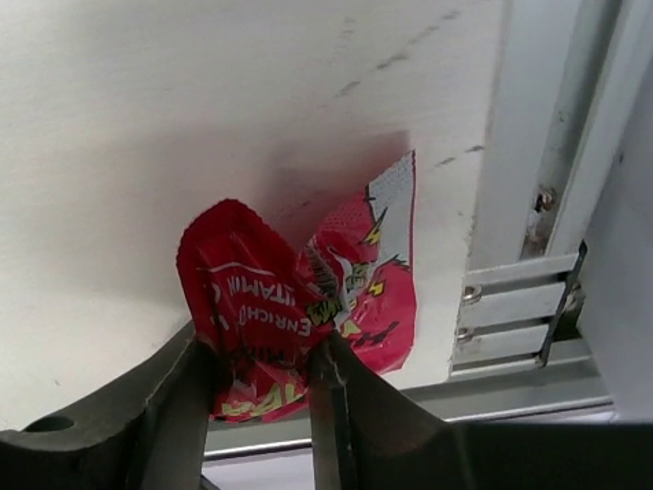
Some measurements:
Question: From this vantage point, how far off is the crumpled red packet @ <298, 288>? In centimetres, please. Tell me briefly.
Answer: I'd estimate 11.9 cm.

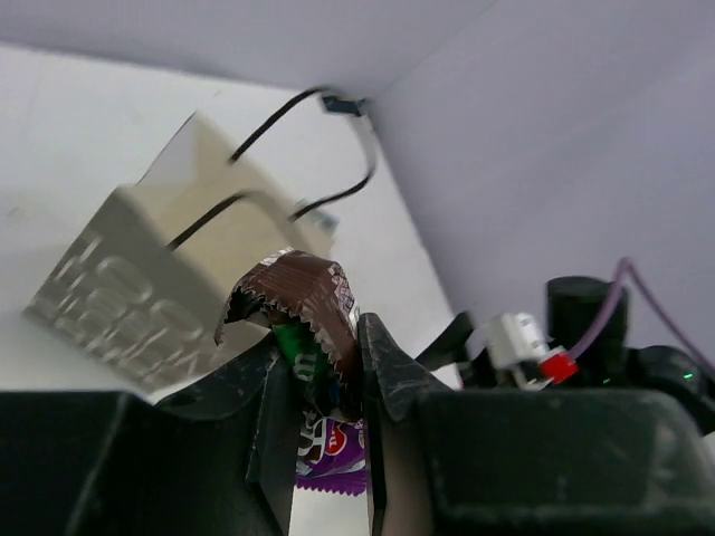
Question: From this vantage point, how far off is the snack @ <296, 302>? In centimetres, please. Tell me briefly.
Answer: I'd estimate 10.9 cm.

